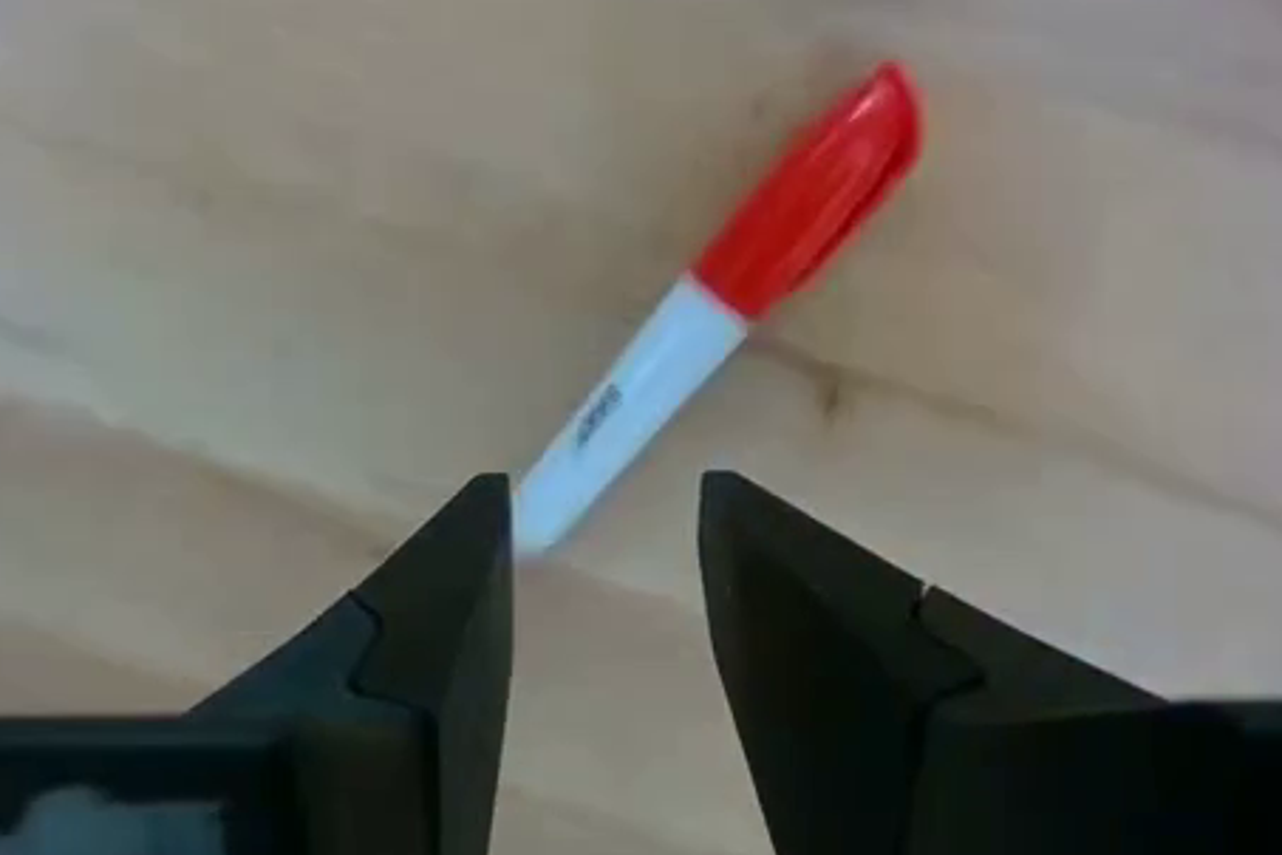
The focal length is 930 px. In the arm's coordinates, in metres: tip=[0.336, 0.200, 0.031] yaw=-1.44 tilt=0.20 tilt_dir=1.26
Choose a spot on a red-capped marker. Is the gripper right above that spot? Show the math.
Red-capped marker: pixel (725, 295)
Where the gripper would land: (643, 448)
Offset right in the picture ≈ 0.010 m
Offset up in the picture ≈ 0.023 m
Picture right, in the arm's axes = (cos(yaw), sin(yaw)) = (cos(-1.44), sin(-1.44)) = (0.130, -0.991)
Picture up, in the arm's axes = (-sin(yaw), cos(yaw)) = (0.991, 0.130)
Move = offset right × picture right + offset up × picture up = 0.010 × (0.130, -0.991) + 0.023 × (0.991, 0.130) = (0.024, -0.007) m
Target = tip + move = (0.336, 0.200) + (0.024, -0.007) = (0.360, 0.193) m
Distance to move = √(0.024² + (-0.007)²) = 0.025 m
Lined up (within 0.02 m)? 0.025 ≥ 0.02, so no
